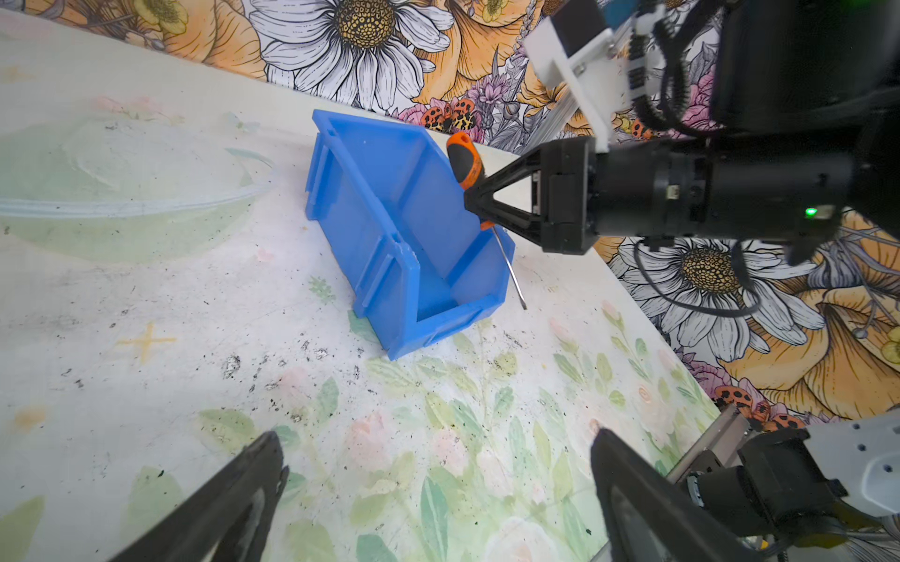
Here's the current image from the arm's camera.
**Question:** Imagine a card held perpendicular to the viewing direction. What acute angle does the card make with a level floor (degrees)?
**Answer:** 50°.

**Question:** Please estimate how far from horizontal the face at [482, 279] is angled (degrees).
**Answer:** 88°.

